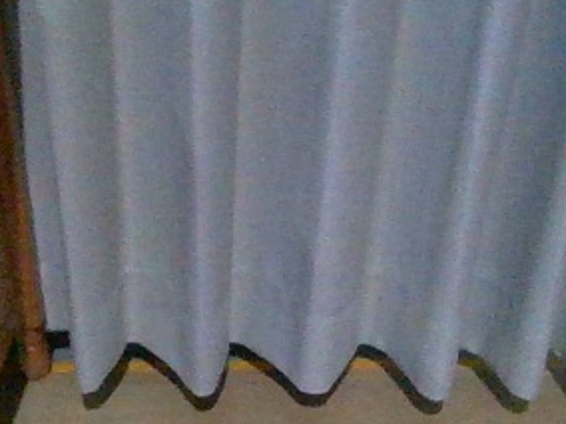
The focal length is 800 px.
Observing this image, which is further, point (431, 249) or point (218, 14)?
point (431, 249)

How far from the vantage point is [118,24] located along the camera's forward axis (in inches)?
30.53

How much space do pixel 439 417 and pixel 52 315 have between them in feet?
1.563

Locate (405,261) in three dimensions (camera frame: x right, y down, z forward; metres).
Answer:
(0.138, 0.058, 0.911)

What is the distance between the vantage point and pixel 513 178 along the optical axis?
0.855m

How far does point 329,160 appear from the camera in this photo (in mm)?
813

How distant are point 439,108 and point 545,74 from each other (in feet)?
0.339

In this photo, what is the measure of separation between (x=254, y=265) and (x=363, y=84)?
247 mm

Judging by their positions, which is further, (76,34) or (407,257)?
(407,257)

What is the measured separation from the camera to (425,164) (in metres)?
0.857

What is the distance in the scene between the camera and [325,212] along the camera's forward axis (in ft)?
2.746

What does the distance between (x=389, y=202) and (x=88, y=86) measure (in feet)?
1.121

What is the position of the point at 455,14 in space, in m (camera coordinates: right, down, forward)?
(0.150, -0.171, 0.732)

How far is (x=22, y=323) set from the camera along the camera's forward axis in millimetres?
916

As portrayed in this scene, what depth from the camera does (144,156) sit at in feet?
2.755

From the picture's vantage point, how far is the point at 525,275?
0.868 m

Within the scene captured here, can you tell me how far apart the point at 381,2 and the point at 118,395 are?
53.4cm

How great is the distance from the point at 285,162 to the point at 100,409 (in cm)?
36.4

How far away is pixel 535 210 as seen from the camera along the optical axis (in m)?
0.849

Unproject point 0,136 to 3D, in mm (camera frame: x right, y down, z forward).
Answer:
(-281, -76, 787)
